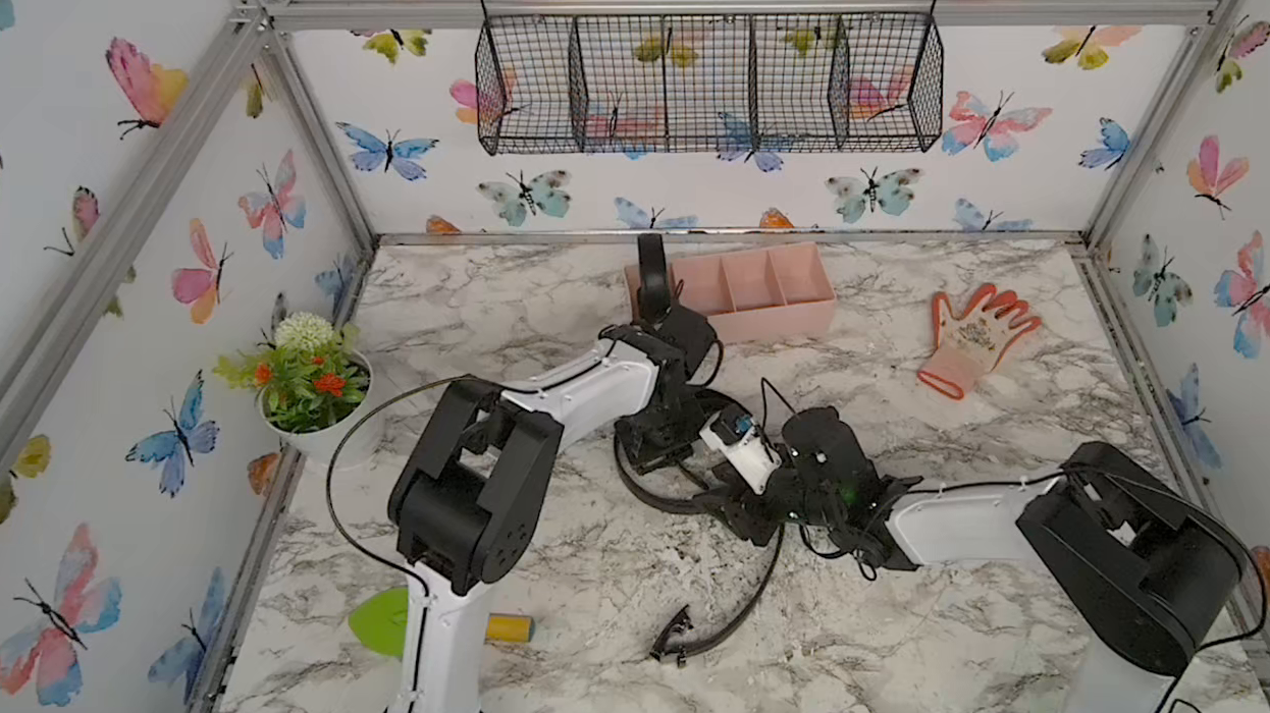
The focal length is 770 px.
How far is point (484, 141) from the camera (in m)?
0.919
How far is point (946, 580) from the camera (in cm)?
88.8
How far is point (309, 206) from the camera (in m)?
1.119
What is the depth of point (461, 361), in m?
1.096
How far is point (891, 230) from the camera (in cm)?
128.4
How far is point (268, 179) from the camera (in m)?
1.019
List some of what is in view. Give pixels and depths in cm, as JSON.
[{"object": "red and white work glove", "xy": [967, 343], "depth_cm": 109.1}]
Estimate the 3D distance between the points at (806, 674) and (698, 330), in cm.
38.7
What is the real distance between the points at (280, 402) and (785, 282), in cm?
70.0
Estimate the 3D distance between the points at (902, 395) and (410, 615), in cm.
69.0
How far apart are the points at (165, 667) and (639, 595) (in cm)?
50.4
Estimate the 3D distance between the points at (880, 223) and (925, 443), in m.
0.408
